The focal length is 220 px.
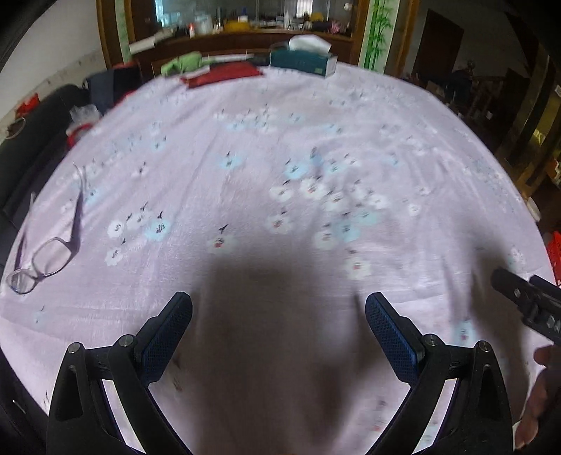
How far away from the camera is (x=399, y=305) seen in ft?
0.408

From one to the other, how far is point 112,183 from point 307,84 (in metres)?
0.377

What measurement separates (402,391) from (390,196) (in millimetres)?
163

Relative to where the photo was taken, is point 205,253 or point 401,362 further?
point 205,253

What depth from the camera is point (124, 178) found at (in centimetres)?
19.0

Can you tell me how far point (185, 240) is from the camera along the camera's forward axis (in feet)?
0.488

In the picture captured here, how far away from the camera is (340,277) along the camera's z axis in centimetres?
13.7

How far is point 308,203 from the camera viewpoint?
0.564ft

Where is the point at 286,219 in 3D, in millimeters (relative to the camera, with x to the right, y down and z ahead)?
(5, -10, 162)

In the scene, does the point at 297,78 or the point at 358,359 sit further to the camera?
the point at 297,78

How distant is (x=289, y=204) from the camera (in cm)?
17.1

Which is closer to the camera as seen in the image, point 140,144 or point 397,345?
point 397,345

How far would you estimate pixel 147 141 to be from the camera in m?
0.230

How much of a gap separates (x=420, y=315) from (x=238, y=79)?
1.596 ft

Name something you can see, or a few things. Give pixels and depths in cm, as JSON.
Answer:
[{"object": "round counter", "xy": [281, 147], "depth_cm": 21.6}, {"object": "flat red packet", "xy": [224, 75], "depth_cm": 36.4}, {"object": "teal tissue box", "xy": [303, 61], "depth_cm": 38.9}, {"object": "crumpled green cloth", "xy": [184, 63], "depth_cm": 40.8}]

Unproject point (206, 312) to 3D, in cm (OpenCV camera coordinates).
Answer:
(-4.5, 4.9, 12.1)

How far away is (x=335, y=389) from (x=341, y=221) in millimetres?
120

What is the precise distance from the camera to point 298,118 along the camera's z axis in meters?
0.259
